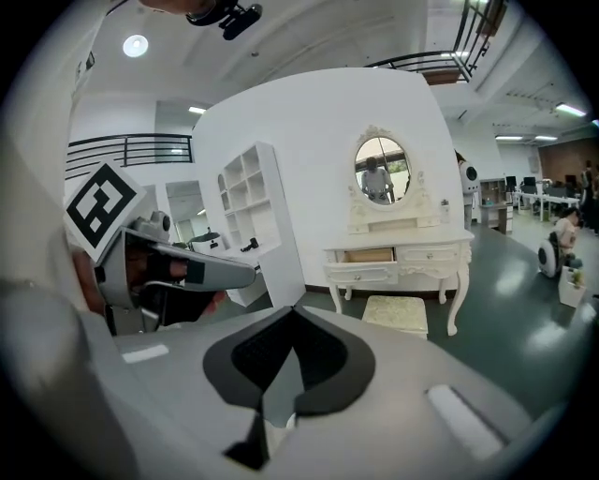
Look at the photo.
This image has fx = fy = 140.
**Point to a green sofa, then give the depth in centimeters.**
not in the image

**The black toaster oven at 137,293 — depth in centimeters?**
not in the image

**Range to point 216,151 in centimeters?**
207.8 cm

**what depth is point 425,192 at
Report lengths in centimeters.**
84.6 cm

